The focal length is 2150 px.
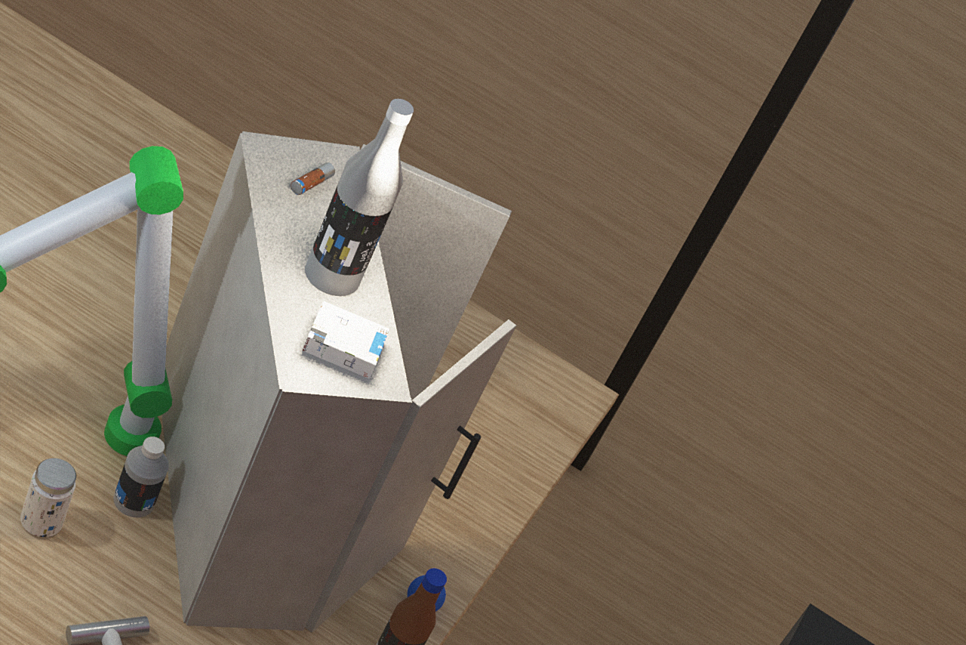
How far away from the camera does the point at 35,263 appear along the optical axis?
11.045 feet

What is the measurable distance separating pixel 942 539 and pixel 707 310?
0.798 metres

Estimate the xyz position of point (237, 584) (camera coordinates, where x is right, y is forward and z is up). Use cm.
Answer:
(-33.7, 294.3, -35.8)

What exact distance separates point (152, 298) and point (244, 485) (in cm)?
32.1

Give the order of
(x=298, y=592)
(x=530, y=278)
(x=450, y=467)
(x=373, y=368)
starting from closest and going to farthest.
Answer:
(x=373, y=368) → (x=298, y=592) → (x=450, y=467) → (x=530, y=278)

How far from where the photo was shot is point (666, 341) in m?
5.162

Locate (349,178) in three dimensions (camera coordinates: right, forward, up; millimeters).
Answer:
(-167, 2684, 180)

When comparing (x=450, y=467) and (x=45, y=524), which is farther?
(x=450, y=467)

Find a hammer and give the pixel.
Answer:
[107, 631]

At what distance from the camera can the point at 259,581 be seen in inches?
116.03

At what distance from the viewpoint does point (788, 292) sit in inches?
214.44

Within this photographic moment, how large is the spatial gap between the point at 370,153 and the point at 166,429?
28.85 inches

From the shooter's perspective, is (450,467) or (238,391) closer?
(238,391)

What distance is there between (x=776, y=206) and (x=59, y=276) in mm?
2733

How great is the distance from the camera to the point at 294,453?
2.753m

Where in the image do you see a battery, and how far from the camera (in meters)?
[312, 178], 2.916 meters

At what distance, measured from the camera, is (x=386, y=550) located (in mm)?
3121

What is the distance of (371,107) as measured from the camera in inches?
212.26

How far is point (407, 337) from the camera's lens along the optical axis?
10.590 feet
